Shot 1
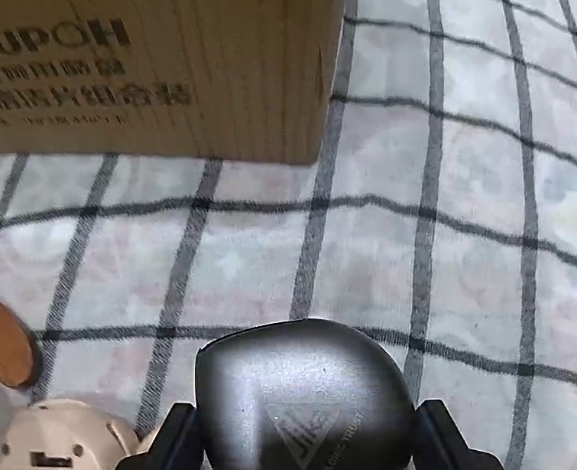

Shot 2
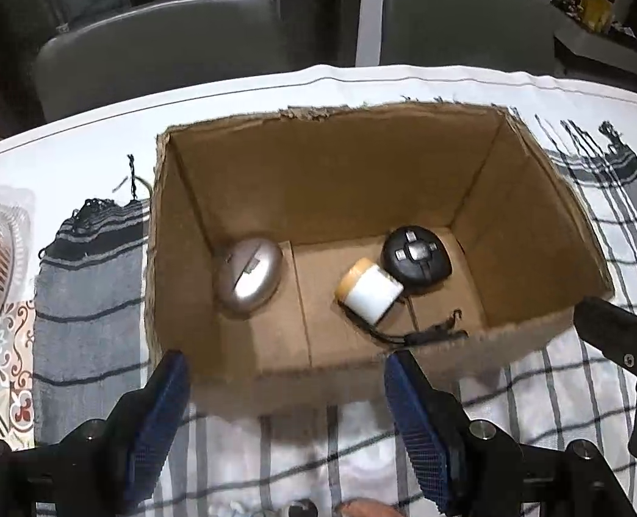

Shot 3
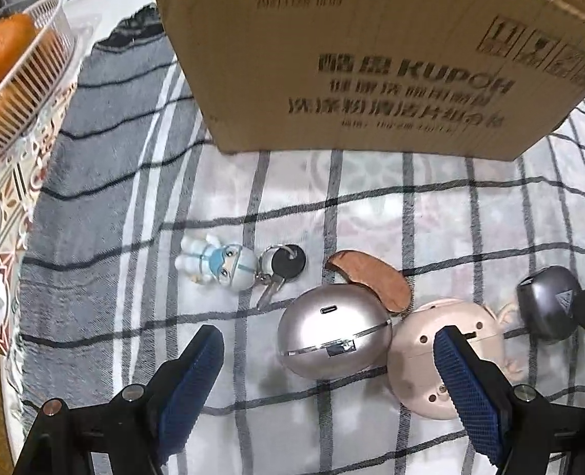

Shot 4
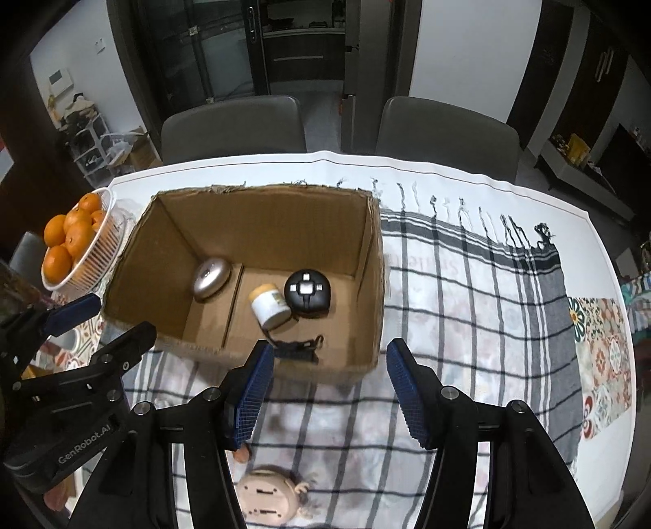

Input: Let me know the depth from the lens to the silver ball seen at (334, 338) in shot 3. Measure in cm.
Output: 15.5 centimeters
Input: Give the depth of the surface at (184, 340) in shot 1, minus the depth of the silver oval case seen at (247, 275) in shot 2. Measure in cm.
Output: -9.3 centimeters
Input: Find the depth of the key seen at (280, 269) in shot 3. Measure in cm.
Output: 18.9 centimeters
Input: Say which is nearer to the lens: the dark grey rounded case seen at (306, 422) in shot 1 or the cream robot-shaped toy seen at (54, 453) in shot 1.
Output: the dark grey rounded case
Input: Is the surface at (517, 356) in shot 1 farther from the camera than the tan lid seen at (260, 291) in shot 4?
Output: nope
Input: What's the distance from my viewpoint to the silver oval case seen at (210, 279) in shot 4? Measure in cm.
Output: 28.6 centimeters
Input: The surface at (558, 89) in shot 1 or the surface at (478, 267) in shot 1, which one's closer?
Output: the surface at (478, 267) in shot 1
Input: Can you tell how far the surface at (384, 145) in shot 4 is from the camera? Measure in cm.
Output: 47.2 centimeters
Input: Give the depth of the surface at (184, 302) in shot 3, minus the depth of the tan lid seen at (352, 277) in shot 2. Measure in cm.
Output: -8.5 centimeters
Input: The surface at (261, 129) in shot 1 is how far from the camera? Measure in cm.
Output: 18.0 centimeters
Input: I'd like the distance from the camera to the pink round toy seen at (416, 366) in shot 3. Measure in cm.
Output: 14.3 centimeters
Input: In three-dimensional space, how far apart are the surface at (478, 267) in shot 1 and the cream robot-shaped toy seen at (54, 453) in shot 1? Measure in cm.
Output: 18.2 centimeters
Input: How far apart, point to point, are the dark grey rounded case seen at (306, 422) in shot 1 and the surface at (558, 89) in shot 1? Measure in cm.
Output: 24.0 centimeters
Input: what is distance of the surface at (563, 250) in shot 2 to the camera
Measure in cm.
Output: 19.5 centimeters
